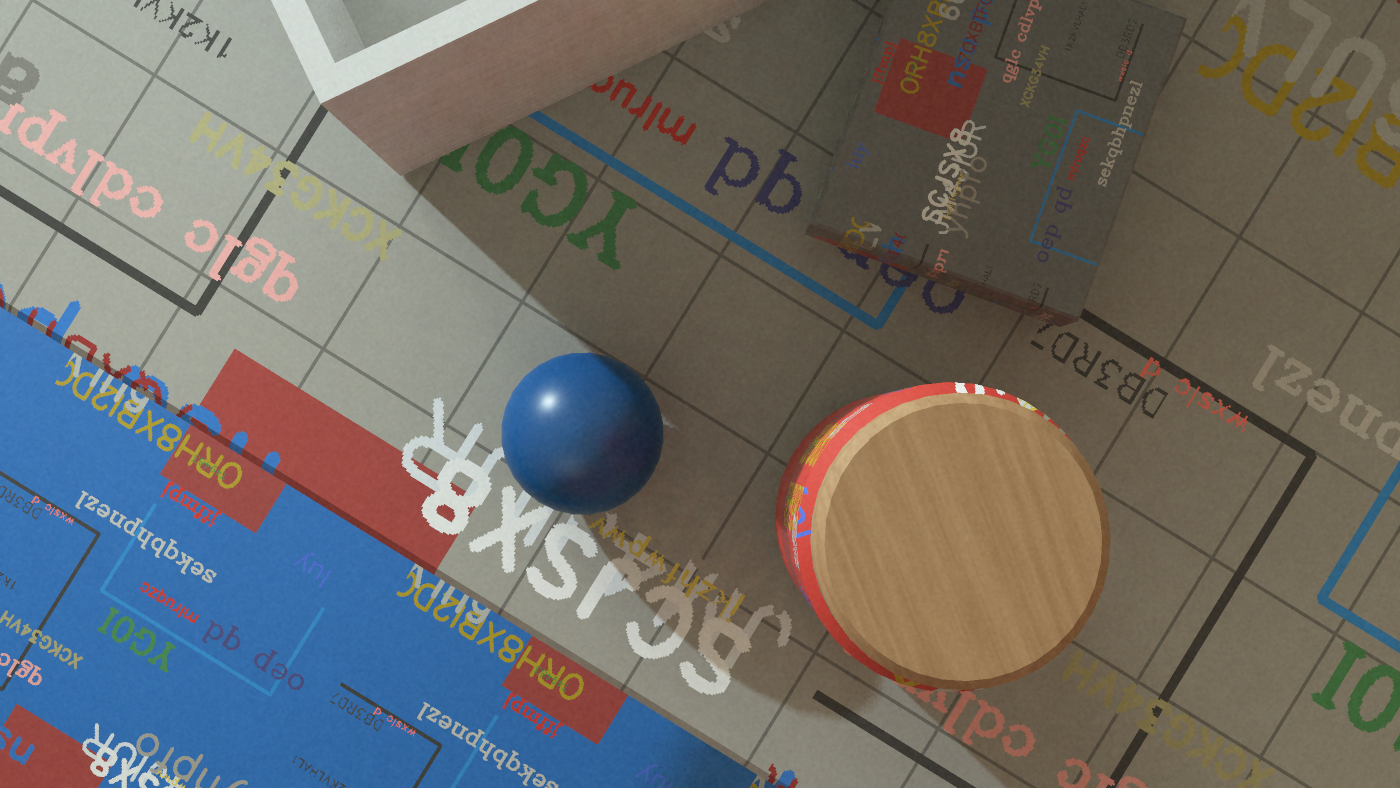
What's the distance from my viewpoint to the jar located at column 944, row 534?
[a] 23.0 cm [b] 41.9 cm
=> b
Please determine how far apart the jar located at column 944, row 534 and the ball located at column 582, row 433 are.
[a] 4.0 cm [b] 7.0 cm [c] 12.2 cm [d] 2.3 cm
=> c
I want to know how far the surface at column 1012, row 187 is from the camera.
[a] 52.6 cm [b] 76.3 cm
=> a
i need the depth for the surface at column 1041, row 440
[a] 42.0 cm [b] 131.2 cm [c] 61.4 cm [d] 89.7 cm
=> a
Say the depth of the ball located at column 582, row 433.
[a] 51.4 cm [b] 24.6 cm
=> a
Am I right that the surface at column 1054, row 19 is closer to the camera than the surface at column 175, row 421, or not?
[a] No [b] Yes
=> b
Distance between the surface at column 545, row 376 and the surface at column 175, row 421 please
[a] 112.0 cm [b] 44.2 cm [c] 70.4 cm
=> c
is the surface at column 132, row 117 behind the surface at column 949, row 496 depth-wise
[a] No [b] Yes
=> b
